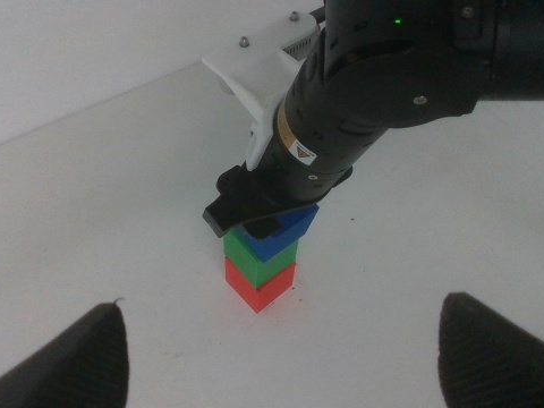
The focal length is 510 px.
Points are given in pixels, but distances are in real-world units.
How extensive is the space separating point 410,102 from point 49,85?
1.816ft

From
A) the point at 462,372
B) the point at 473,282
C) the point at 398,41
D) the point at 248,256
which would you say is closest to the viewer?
the point at 462,372

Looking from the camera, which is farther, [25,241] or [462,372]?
[25,241]

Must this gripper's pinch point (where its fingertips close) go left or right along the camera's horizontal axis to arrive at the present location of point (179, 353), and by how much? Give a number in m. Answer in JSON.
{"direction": "left", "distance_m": 0.092}

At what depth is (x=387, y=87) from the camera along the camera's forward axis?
21.2 cm

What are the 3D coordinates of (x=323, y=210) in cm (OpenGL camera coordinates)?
(6.1, -0.7, -60.9)

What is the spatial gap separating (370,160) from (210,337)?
12.01 inches

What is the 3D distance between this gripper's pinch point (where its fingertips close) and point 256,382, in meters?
0.389

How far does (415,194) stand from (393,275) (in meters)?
0.121

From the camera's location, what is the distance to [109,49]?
2.182ft

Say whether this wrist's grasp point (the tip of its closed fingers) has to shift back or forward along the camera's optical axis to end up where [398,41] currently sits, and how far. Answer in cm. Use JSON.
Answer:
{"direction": "forward", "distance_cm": 8.0}

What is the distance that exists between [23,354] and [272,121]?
14.23 inches

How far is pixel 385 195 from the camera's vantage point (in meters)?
0.625

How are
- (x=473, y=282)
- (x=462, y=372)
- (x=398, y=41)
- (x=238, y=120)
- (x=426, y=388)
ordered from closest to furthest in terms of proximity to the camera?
(x=462, y=372), (x=398, y=41), (x=426, y=388), (x=473, y=282), (x=238, y=120)

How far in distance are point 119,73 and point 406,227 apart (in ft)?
1.408

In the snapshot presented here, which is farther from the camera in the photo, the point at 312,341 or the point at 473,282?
the point at 473,282

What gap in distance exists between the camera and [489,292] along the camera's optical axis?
0.552m

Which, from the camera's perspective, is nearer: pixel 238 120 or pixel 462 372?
pixel 462 372

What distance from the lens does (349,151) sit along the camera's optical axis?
272 mm

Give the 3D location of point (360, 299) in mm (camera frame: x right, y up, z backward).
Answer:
(93, -101, -540)

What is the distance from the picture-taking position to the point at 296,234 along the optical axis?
439 mm

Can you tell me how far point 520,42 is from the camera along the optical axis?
195 millimetres

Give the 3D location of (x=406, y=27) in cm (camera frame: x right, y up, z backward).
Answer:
(5.1, 6.8, -19.8)

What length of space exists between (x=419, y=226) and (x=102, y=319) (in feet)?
1.763

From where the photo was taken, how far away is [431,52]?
0.200 metres

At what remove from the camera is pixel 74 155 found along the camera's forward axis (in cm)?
65.2

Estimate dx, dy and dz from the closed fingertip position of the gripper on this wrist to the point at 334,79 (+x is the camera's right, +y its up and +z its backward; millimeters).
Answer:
(24, 83, -95)
